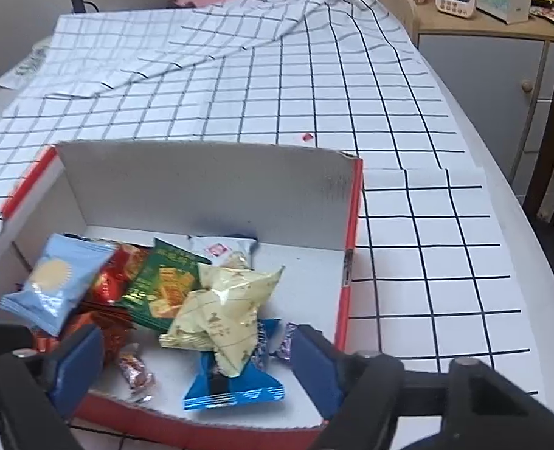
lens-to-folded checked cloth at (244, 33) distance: 78.0cm
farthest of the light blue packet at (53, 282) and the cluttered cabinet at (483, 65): the cluttered cabinet
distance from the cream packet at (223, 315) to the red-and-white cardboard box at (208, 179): 14.2cm
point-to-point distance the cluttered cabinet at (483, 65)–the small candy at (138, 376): 80.5cm
